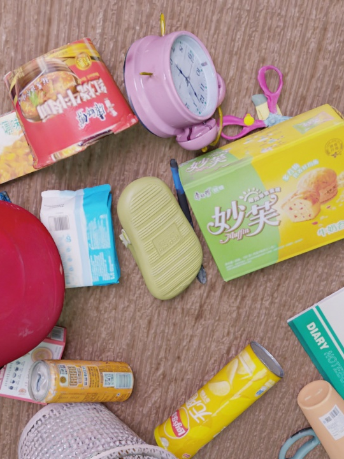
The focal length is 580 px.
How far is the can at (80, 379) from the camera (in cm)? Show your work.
Endpoints: (28, 381), (133, 381)
Actual size: about 14.8 cm
Apparent size = 133 - 28 = 105 px
Distance = focal length * actual size / apparent size = 580 * 14.8 / 105 = 81.8 cm
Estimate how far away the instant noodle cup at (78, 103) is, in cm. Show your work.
Endpoints: (19, 122), (113, 77)
Actual size: about 11.9 cm
Apparent size = sqrt((113 - 19)^2 + (122 - 77)^2) = 104 px
Distance = focal length * actual size / apparent size = 580 * 11.9 / 104 = 66.4 cm
